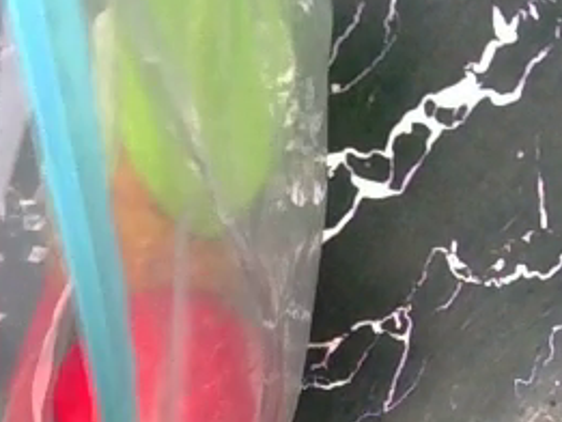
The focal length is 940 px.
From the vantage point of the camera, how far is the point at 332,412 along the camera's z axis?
367 mm

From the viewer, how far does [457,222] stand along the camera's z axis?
0.348m

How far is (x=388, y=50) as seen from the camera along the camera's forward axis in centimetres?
36.1

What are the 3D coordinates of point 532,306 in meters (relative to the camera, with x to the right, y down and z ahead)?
(0.088, 0.034, 0.335)

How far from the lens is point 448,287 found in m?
0.349

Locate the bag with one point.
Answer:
[205,242]

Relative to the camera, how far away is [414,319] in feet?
1.160

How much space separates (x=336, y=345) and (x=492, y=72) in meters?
0.115

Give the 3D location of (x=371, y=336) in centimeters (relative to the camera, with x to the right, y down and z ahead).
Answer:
(3.4, 4.9, 36.1)

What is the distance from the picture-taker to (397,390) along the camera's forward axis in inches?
14.03

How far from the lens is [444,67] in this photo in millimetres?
352

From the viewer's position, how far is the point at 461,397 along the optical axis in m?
0.345
